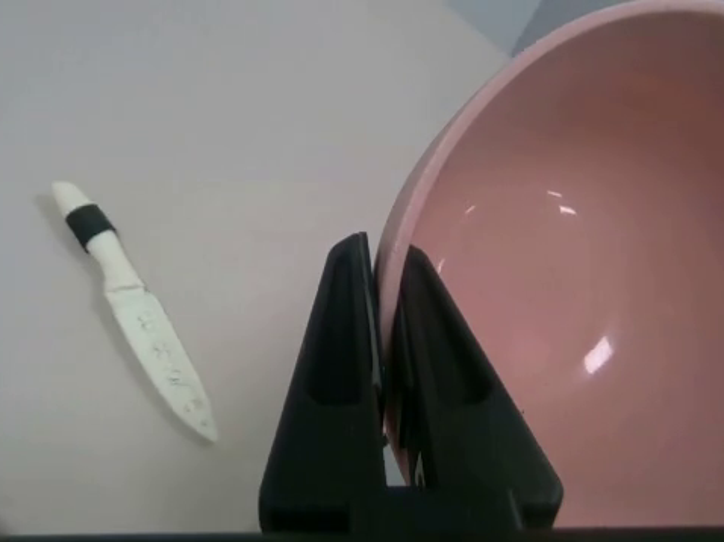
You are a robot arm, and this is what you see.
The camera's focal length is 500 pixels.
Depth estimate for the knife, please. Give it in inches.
11.7
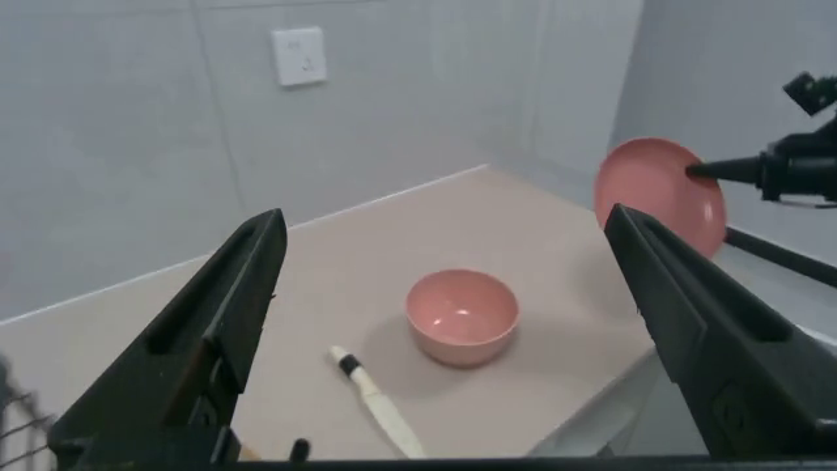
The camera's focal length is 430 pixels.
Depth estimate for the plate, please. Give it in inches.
21.9
